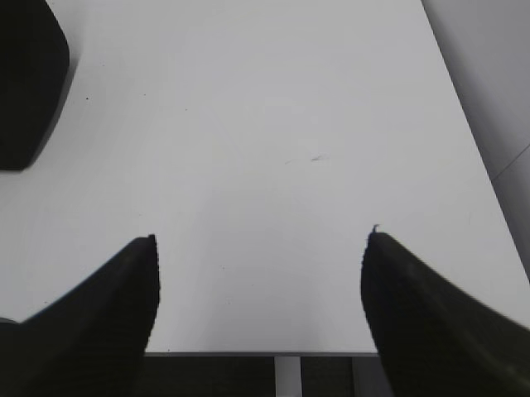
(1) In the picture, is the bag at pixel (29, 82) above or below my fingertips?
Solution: above
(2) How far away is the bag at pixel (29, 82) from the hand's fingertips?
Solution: 33.3 cm
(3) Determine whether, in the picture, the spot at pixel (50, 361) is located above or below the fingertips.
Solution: below
